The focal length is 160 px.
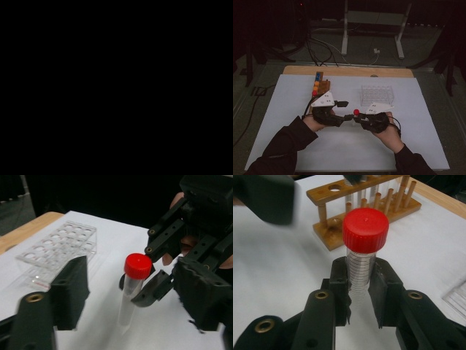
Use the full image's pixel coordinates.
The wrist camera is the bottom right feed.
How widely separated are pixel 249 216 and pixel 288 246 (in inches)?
5.53

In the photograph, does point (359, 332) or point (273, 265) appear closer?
point (359, 332)

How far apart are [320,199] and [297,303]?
158mm

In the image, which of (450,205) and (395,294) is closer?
(395,294)

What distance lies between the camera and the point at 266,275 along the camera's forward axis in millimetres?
251

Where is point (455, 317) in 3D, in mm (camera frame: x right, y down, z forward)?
(144, 75, 220)

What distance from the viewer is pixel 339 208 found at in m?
0.37

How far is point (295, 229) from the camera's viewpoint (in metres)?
0.32

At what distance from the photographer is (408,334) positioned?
72 millimetres

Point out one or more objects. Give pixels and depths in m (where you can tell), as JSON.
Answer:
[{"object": "red screw cap", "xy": [366, 230], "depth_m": 0.063}, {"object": "clear graduated tube", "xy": [358, 270]}]

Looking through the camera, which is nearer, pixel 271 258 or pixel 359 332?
pixel 359 332

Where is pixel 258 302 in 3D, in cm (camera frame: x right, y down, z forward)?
(-13.0, 5.8, 22.2)

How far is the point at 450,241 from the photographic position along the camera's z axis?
311 millimetres

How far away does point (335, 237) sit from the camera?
28.7 centimetres

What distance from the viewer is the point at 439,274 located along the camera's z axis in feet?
0.86

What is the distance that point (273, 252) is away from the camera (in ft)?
0.92

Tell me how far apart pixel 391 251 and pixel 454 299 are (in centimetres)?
12.0

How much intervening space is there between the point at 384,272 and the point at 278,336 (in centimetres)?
5.5
